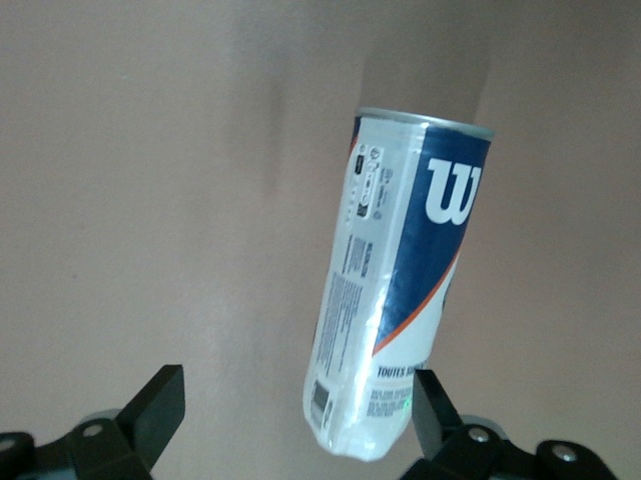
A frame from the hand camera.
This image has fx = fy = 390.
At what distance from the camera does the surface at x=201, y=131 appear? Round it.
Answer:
Around 24 centimetres.
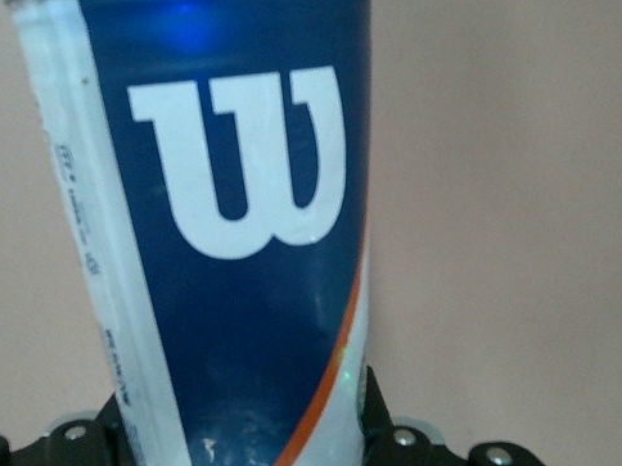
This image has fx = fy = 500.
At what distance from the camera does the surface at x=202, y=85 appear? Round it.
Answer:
Around 8 centimetres.
